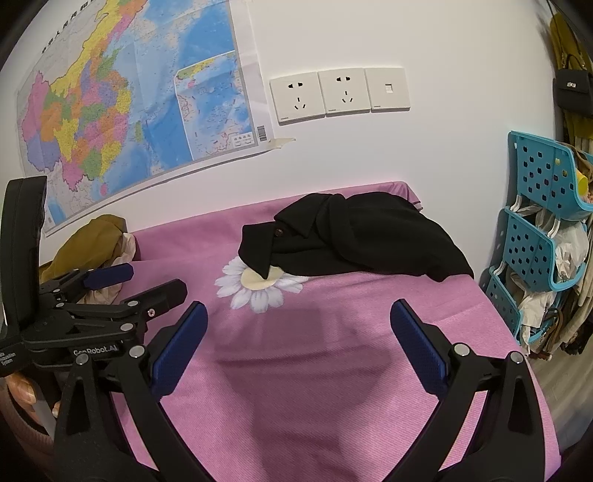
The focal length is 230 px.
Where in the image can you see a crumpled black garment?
[356, 237]

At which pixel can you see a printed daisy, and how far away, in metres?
(256, 286), 0.265 metres

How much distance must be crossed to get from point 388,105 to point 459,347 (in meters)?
0.415

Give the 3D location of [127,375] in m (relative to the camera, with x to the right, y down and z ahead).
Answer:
(-0.056, 0.045, 0.049)

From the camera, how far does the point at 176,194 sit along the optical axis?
42.8 centimetres

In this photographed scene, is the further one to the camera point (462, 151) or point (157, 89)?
point (462, 151)

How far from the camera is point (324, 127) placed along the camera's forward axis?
37.2 cm

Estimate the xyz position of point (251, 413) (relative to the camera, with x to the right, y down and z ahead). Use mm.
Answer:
(-36, 135, 137)

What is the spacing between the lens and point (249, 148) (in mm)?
388

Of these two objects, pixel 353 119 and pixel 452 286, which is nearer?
pixel 452 286

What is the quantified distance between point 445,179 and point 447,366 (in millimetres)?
482

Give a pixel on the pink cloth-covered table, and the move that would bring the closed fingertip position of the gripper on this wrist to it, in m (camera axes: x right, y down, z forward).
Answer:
[315, 371], offset (0.013, 0.072, 0.038)

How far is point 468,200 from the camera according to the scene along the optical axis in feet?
1.449

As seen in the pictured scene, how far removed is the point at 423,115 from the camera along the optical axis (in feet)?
1.143

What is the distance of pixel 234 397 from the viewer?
0.151m

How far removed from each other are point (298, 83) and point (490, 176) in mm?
496

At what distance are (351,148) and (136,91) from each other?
1.485 ft

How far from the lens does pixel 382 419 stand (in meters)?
0.123

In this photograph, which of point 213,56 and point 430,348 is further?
point 213,56

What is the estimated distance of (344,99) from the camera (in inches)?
13.51
